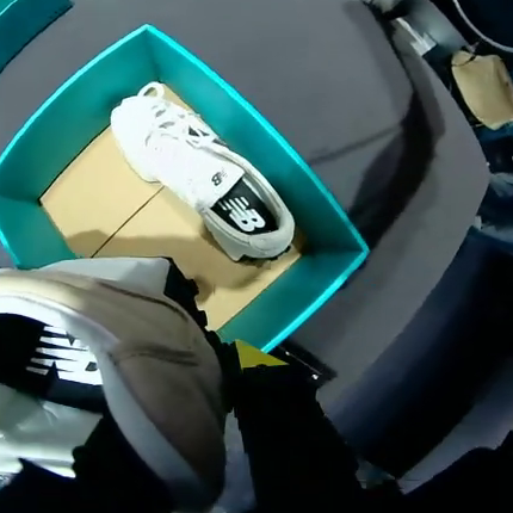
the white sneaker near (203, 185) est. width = 74mm
